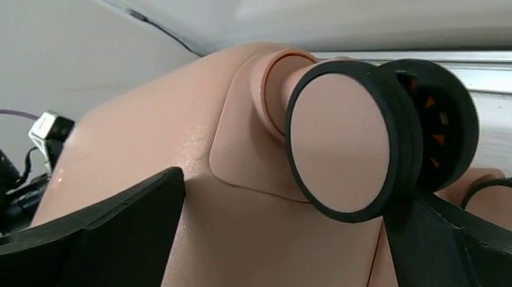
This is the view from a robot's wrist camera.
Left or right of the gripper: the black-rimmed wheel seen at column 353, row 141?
From the hand's current position, the black-rimmed wheel seen at column 353, row 141 is to the right.
